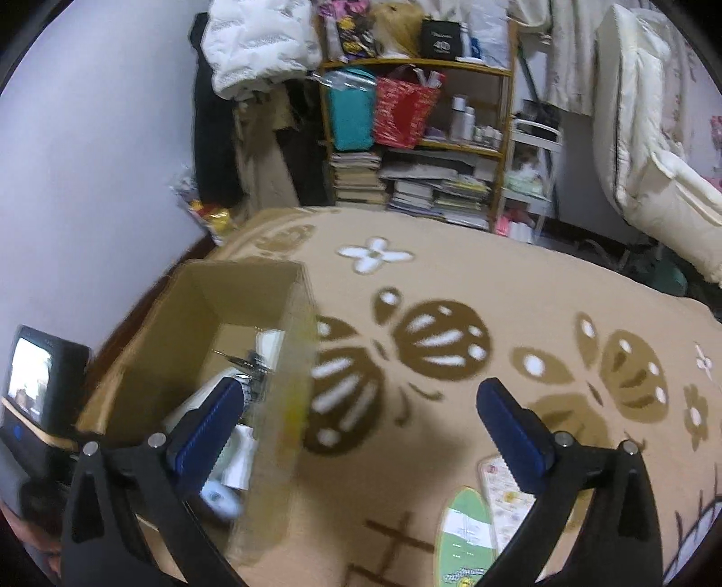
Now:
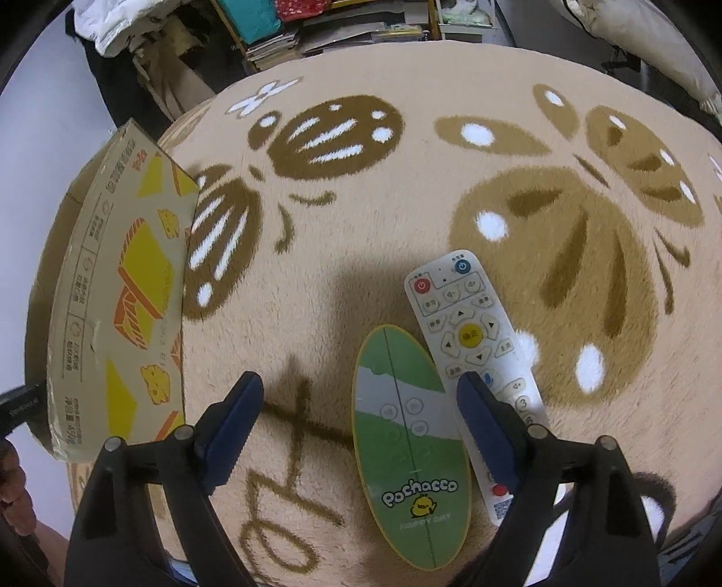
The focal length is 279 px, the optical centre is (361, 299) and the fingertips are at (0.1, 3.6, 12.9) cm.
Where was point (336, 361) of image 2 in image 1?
[432, 503]
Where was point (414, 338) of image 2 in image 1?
[480, 495]
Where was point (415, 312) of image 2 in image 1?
[484, 482]
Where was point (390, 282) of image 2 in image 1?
[473, 464]
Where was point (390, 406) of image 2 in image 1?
[460, 529]
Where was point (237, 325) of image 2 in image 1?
[360, 470]
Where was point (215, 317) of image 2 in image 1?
[339, 459]
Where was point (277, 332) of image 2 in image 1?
[393, 481]
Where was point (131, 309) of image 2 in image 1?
[284, 445]
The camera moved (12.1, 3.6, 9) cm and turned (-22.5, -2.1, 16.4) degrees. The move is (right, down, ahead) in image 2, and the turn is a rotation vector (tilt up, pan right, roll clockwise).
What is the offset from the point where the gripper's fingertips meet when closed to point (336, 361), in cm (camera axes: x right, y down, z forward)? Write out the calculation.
Same point in image 1: (432, 503)
Lens distortion: too large to triangulate
Estimated depth ≈ 14.9 cm
Right of the camera = (x - centre x) · depth / focal length = (336 - 361) · 14.9 / 279 = -1.3 cm
Down from the camera = (y - centre y) · depth / focal length = (361 - 299) · 14.9 / 279 = 3.3 cm
From the fingertips = (right, down, depth) - fingertips = (-1.3, 3.3, 14.9) - (0.1, 3.6, 12.9) = (-1.4, -0.3, 2.0) cm
Would the fingertips close on that exact spot? no
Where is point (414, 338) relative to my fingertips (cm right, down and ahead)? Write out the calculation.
Same point in image 1: (480, 495)
Lens distortion: too large to triangulate
Estimated depth ≈ 14.0 cm
Right of the camera = (x - centre x) · depth / focal length = (414 - 361) · 14.0 / 279 = 2.7 cm
Down from the camera = (y - centre y) · depth / focal length = (338 - 299) · 14.0 / 279 = 2.0 cm
From the fingertips = (right, down, depth) - fingertips = (2.7, 2.0, 14.0) - (0.1, 3.6, 12.9) = (2.6, -1.6, 1.1) cm
Would the fingertips close on that exact spot? maybe
